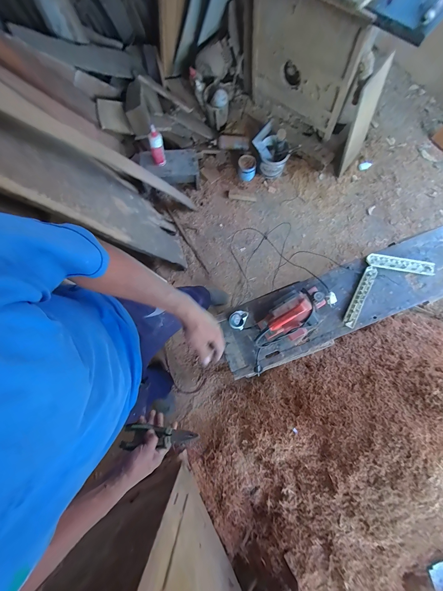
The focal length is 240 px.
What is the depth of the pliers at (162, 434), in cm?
55.3
